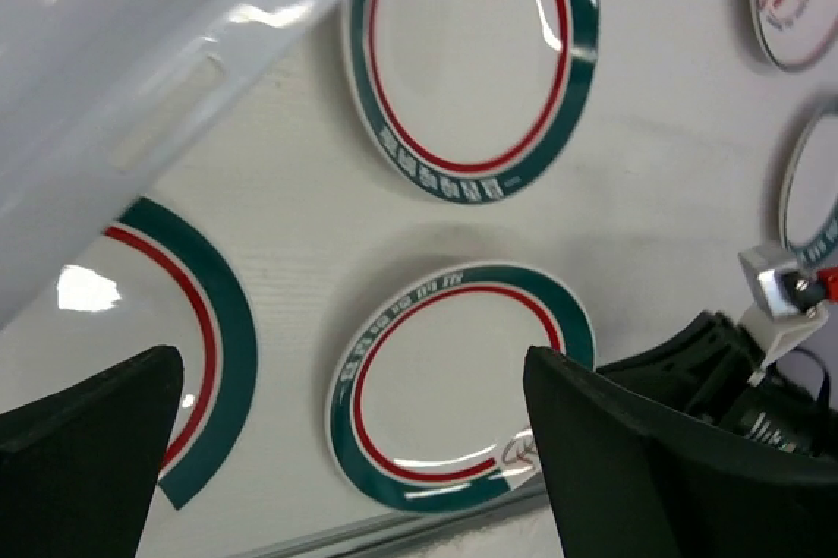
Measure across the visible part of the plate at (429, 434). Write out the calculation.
Real size ≈ 19.5 cm
Opposite edges: (392, 507), (516, 266)
Size in the image = √((516 − 392)² + (507 − 266)²) = 271 px
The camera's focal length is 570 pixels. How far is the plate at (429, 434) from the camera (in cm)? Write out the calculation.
Depth = focal length × real size ÷ size in the image = 570 × 19.5 ÷ 271 = 41.0 cm
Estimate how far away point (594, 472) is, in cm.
10.4
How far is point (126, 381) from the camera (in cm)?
11.8
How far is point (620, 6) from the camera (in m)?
0.416
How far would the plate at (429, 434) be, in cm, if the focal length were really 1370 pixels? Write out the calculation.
Depth = focal length × real size ÷ size in the image = 1370 × 19.5 ÷ 271 = 98.6 cm
